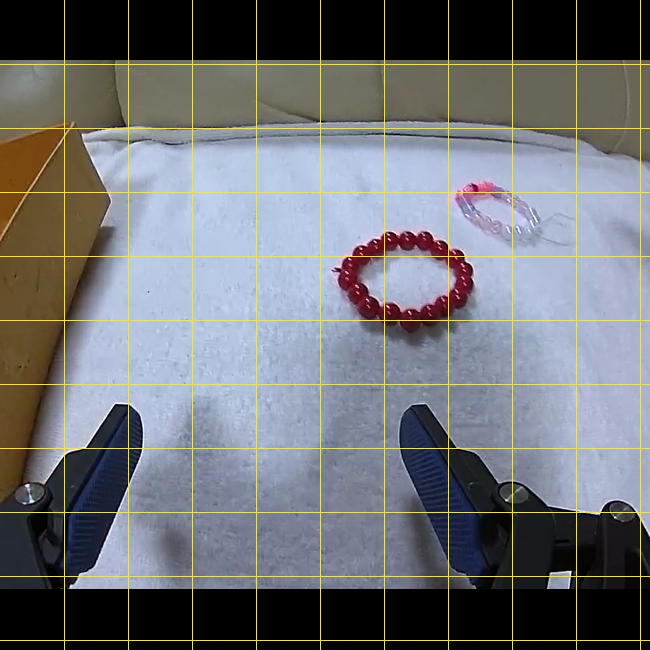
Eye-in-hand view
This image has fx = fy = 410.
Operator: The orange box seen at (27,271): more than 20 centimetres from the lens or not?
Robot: No
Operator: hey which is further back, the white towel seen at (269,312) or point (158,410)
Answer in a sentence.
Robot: From the camera's viewpoint, the farther of the white towel seen at (269,312) and point (158,410) is the white towel seen at (269,312).
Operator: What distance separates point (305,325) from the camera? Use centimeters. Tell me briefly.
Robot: Along the camera's viewing axis, point (305,325) is 17.7 centimetres out.
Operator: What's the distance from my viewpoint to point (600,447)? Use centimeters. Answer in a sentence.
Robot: In this image, the depth of point (600,447) is roughly 14.3 centimetres.
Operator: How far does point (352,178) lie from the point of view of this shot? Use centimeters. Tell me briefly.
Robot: The camera sees point (352,178) at a depth of 25.5 centimetres.
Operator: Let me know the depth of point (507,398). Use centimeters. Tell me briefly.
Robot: The photo places point (507,398) at a depth of 15.6 centimetres.
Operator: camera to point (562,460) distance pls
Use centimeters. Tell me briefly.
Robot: Point (562,460) has a depth from the camera of 14.0 centimetres.
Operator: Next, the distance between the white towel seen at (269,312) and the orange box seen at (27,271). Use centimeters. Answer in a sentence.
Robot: The 3D distance between the white towel seen at (269,312) and the orange box seen at (27,271) comes to 11.1 centimetres.
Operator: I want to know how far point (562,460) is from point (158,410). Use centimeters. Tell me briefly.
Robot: Between point (562,460) and point (158,410), the distance is 16.3 centimetres.
